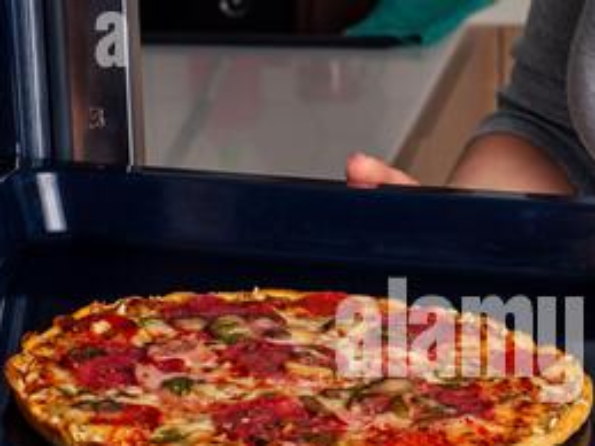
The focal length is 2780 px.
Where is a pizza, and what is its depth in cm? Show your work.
Location: (295, 391)
Edges: (10, 382), (589, 401)
Size in pixels = √((589 − 10)² + (401 − 382)²) = 579 px
True size ≈ 30.0 cm
Depth = focal length × true size / size in pixels = 2780 × 30.0 / 579 = 144.0 cm
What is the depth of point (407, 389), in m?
1.45
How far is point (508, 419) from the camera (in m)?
1.43
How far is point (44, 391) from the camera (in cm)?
138.9
